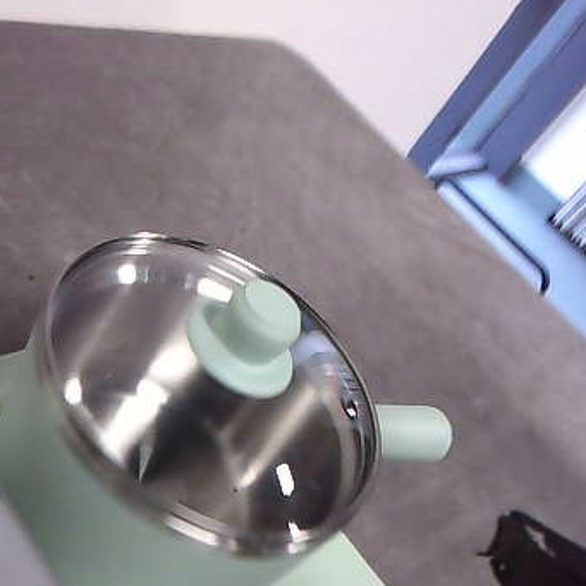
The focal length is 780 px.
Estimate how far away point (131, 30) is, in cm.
82.7
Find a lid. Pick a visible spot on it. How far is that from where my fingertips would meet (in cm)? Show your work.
Where the fingertips would meet: pixel (234, 540), depth ≈ 12.3 cm
Lid: pixel (208, 396), depth ≈ 30.6 cm
Ahead = object depth − fingertip depth = 30.6 − 12.3 = 18.3 cm
Right of the fingertips ≈ -0.9 cm
Down from the fingertips ≈ -1.3 cm
Total distance = √(ahead² + right² + down²) = √(18.3² + (-0.9)² + (-1.3)²) = 18.4 cm
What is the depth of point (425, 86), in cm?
140.4
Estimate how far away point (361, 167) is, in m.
0.88
